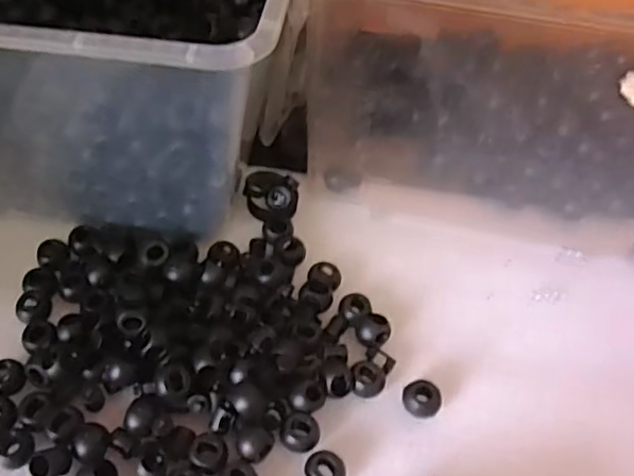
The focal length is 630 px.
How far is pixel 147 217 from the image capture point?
34.0 cm

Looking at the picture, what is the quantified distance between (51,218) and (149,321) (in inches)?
4.02

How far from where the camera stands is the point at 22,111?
0.900ft

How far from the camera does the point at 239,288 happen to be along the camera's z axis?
325 mm

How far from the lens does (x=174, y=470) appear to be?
273mm

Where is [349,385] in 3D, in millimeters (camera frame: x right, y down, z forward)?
(14, 70, 303)

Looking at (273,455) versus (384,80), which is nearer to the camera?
(273,455)

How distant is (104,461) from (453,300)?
0.646 feet

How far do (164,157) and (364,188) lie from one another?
0.142 m

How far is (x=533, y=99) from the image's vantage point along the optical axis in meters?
0.438

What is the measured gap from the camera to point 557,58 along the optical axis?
1.510 ft

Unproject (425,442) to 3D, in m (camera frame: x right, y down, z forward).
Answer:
(0.048, 0.094, 0.299)

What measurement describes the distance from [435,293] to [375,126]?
0.406 ft

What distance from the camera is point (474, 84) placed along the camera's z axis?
0.452 m

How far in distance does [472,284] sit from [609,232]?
0.303ft

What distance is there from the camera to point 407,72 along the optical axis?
458 millimetres

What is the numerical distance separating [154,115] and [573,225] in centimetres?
25.4

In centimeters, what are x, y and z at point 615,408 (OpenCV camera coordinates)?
(14.0, 8.1, 31.9)

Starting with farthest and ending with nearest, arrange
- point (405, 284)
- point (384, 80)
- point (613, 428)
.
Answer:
1. point (384, 80)
2. point (405, 284)
3. point (613, 428)

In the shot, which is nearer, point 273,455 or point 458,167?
point 273,455

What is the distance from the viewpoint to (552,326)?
34.6 cm

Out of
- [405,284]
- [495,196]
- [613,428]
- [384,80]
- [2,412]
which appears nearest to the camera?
[2,412]

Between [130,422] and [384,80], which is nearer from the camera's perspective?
[130,422]
